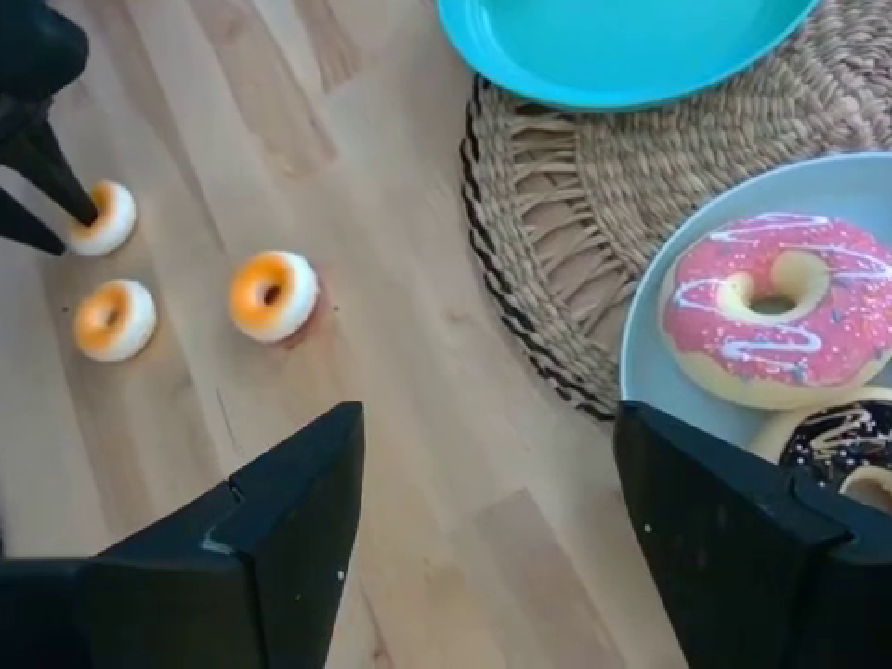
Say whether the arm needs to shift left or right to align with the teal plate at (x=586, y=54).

Right.

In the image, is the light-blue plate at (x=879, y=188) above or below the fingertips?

Above.

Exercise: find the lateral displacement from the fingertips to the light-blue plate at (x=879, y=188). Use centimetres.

Right: 16.7 centimetres.

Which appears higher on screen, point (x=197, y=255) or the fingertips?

Point (x=197, y=255).

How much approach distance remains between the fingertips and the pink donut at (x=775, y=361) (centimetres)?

Approx. 9.0 centimetres.

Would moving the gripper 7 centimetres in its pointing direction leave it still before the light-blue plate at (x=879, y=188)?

Yes.

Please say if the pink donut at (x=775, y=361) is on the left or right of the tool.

Right.

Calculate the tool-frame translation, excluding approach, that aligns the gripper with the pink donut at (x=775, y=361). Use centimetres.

Right: 10.1 centimetres and down: 2.5 centimetres.

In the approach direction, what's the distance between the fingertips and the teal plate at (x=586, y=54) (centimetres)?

Approx. 25.4 centimetres.

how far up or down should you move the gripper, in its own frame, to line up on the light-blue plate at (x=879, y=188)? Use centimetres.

Up: 2.4 centimetres.

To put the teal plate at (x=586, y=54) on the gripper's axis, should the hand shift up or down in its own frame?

Up.

